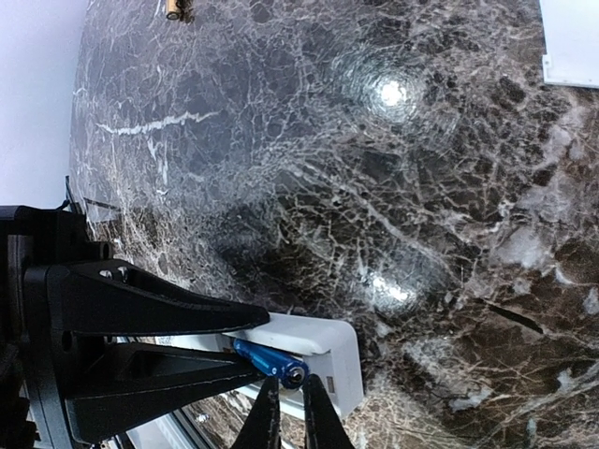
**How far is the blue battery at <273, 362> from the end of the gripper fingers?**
1.2 cm

